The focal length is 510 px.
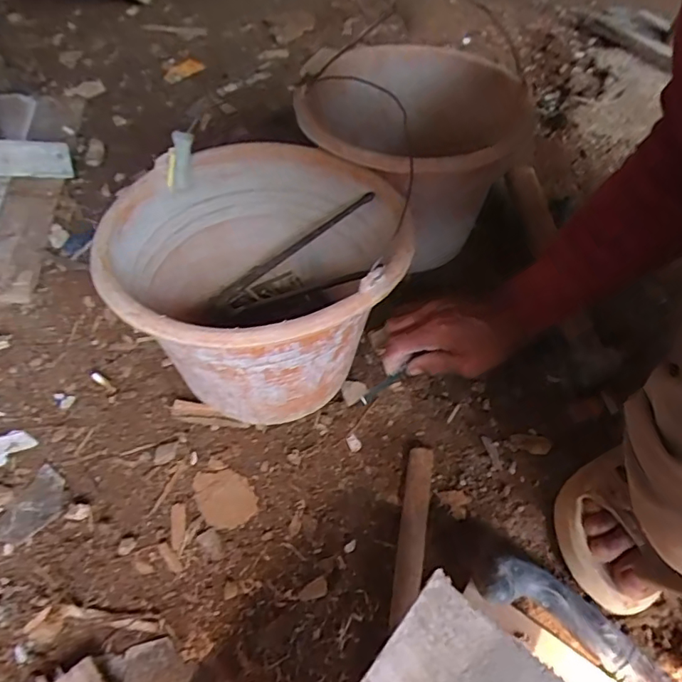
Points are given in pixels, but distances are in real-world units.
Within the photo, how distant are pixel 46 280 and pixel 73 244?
3.11 inches

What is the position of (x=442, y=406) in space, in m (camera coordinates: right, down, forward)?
(0.118, 0.076, 0.600)

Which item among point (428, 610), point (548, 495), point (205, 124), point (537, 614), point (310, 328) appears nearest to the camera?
point (428, 610)

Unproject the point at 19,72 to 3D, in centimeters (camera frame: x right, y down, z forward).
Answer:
(-67.8, -56.7, 108.3)

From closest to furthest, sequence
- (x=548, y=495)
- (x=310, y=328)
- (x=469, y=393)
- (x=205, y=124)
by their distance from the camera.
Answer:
(x=310, y=328) < (x=548, y=495) < (x=469, y=393) < (x=205, y=124)

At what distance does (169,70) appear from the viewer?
1.087 metres

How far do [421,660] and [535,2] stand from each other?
5.226ft

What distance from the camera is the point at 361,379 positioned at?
2.050ft

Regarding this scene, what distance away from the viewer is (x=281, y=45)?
43.15 inches

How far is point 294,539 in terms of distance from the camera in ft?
1.649

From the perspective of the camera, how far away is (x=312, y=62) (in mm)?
1066

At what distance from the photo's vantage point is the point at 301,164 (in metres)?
0.557

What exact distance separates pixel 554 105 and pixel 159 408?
3.052ft

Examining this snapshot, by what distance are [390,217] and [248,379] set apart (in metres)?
0.261

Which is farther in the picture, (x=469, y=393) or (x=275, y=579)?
(x=469, y=393)

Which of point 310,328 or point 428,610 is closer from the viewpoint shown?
point 428,610

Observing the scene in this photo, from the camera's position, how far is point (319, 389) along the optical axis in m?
0.538

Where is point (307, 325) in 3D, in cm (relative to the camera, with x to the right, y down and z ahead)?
(-2.5, -1.2, 38.9)

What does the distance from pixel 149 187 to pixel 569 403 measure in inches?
20.44

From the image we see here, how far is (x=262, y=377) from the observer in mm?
463

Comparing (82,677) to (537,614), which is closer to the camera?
(82,677)

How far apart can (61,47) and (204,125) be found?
509 millimetres

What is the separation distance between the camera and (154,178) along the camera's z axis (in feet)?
1.676
